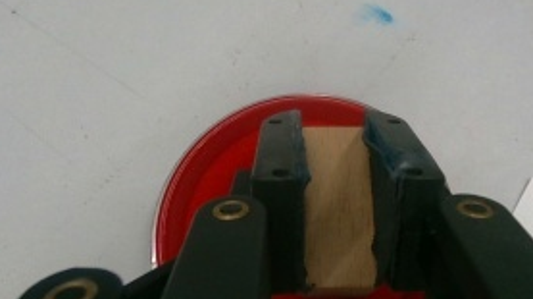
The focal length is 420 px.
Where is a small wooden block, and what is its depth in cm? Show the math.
Pixel: (339, 226)
Edges: (340, 128), (340, 294)
Apparent size = 294 - 128 = 166 px
Physical size ≈ 3.8 cm
Depth = focal length × physical size / apparent size = 420 × 3.8 / 166 = 9.6 cm
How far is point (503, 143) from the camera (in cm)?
12.8
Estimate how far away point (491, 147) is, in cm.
12.8
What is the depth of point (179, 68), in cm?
14.5
